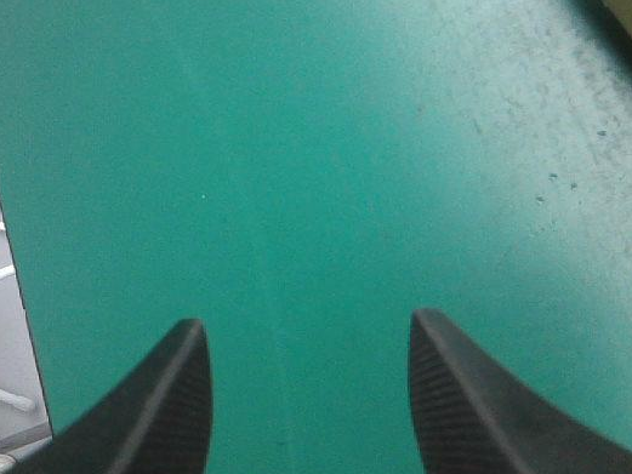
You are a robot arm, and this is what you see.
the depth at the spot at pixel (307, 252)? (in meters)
0.359 m or so.
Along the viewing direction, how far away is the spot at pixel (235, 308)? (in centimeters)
That's 37.7 cm.
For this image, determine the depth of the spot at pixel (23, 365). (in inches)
Estimated at 65.2 in.
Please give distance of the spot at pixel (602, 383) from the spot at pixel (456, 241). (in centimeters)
~9.4 cm
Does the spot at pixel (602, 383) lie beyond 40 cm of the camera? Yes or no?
no
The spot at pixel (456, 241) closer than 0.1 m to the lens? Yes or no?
no
